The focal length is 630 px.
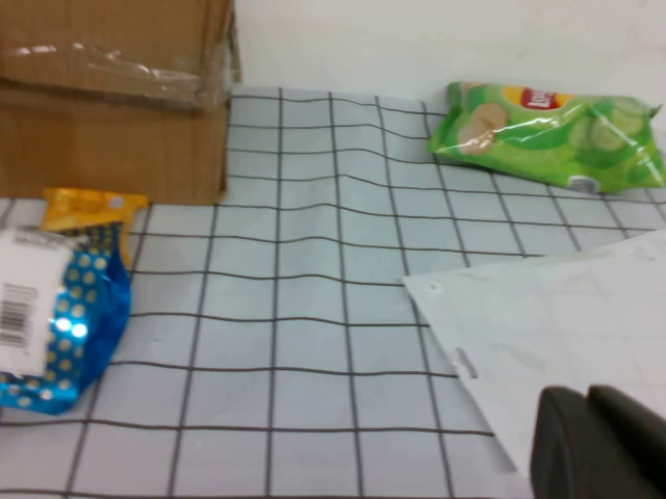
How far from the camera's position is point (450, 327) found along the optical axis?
16.83 inches

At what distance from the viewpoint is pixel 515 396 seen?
39.3 cm

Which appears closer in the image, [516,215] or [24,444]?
[24,444]

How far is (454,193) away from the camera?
548 millimetres

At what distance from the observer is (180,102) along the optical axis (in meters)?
0.415

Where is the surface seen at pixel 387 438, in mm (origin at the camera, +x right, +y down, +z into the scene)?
(32, 99, 358)

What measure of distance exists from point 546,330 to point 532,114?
0.203 metres

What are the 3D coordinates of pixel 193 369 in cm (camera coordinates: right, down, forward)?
(-8.2, 6.3, 37.4)

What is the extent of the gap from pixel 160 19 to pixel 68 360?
0.656 ft

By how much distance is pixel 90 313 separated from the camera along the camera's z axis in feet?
1.097

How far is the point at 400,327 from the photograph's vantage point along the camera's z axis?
0.422 m

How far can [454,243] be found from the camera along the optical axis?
1.633ft

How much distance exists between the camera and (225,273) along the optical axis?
0.436 metres

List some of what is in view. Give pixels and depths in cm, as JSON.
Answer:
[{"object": "white plastic sheet", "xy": [552, 322], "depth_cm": 44.6}]

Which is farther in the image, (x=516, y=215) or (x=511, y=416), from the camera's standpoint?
(x=516, y=215)

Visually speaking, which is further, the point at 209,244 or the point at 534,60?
the point at 534,60

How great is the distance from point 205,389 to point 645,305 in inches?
12.91

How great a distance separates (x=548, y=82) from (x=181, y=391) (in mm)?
484
